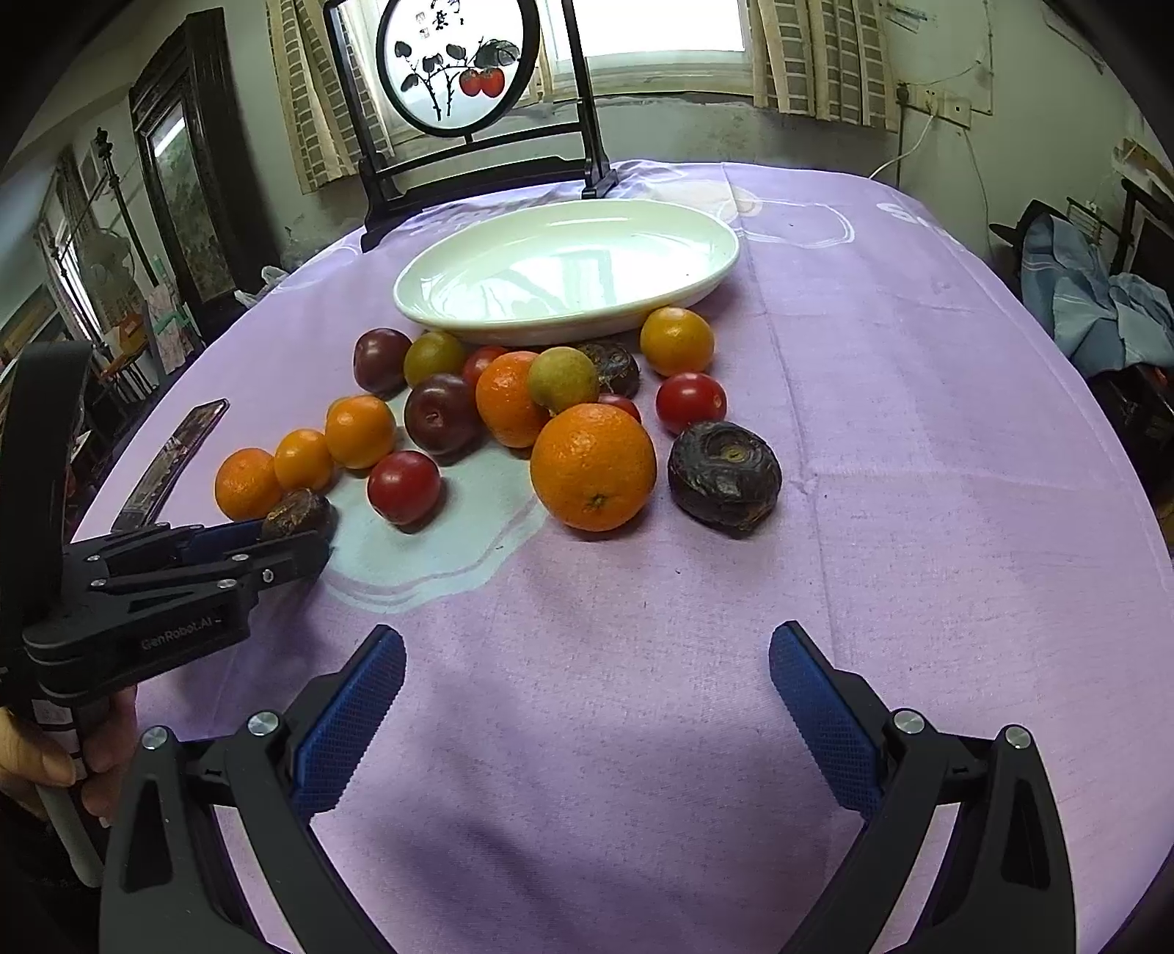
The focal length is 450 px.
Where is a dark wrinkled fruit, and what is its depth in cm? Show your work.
Location: (723, 472)
Opposite edges: (670, 455), (777, 495)
Size in the image = √((777 - 670)² + (495 - 455)²) = 114 px
Physical size ≈ 4.2 cm
Distance = focal length · physical size / size in the image = 450 · 4.2 / 114 = 16.6 cm
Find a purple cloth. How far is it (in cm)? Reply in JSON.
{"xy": [588, 766], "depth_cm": 11.8}
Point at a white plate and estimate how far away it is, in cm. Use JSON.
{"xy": [577, 269], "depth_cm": 32.3}
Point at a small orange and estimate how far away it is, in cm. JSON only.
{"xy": [360, 425], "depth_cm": 19.9}
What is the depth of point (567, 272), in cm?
32.2
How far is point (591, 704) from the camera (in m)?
0.131
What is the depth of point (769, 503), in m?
0.152
